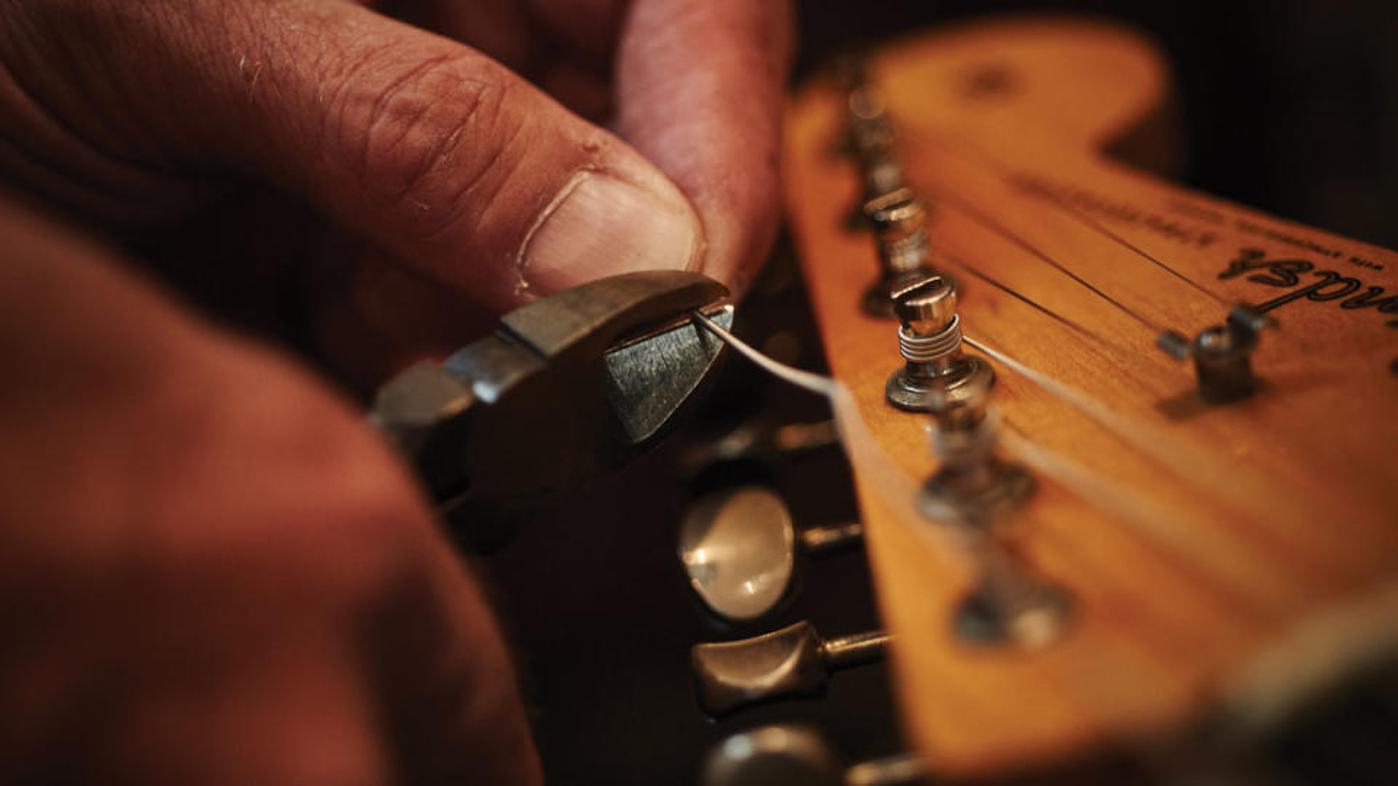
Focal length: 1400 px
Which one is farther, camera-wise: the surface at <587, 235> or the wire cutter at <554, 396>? It's the surface at <587, 235>.
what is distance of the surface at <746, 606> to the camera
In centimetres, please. 19.5 centimetres or so.
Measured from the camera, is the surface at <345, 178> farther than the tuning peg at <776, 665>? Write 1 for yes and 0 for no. 1
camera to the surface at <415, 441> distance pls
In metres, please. Its depth is about 0.173 metres.
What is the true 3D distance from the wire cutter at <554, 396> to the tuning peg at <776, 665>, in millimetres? 46 millimetres
